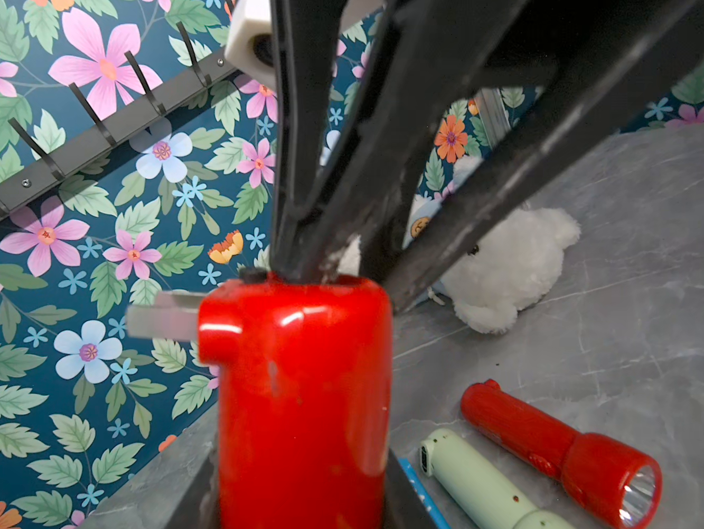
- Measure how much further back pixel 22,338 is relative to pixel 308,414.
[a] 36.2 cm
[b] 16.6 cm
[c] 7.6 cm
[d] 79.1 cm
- a
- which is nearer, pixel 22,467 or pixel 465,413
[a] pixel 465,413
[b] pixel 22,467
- a
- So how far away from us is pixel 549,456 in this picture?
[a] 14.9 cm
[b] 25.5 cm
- b
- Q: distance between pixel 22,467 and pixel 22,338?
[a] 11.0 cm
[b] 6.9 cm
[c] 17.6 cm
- c
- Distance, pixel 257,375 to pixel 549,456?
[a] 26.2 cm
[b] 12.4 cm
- a
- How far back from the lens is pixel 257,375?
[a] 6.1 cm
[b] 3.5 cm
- a
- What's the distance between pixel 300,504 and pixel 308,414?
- 1.5 cm.
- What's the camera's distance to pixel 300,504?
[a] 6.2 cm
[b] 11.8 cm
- a
